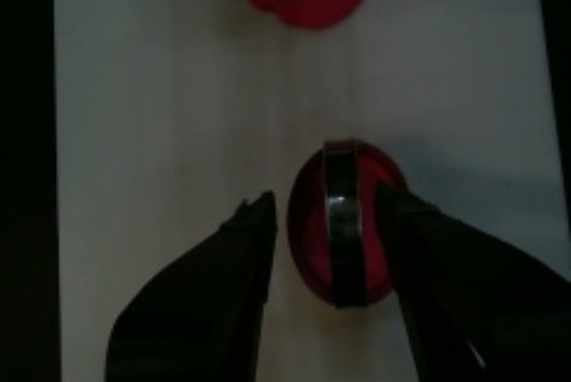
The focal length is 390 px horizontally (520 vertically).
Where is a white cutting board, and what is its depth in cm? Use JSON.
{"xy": [180, 102], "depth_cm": 21.7}
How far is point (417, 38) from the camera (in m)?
0.203
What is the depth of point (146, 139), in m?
0.218
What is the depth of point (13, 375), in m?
0.217
